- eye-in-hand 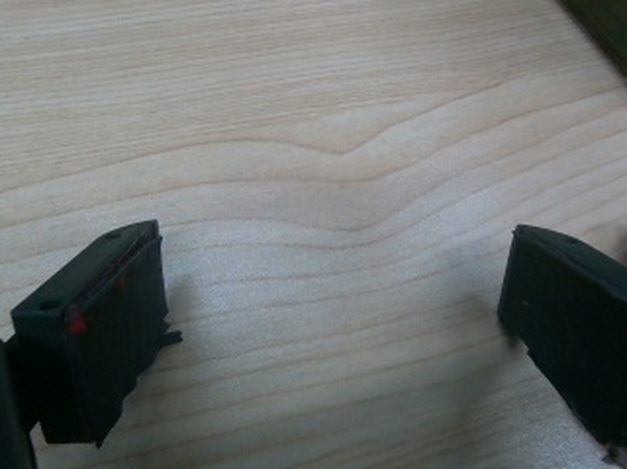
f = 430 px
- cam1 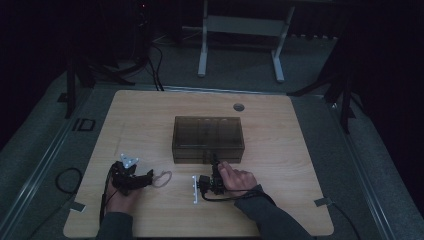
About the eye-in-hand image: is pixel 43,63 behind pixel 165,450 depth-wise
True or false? true
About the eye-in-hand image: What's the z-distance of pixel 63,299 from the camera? approx. 2.3 in
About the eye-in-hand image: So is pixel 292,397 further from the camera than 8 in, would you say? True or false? false
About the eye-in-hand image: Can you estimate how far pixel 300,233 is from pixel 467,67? approx. 3.2 in
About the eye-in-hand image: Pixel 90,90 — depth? approx. 5.0 in
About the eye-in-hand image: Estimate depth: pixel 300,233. approx. 4.3 in
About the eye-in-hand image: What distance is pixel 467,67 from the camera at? approx. 5.5 in
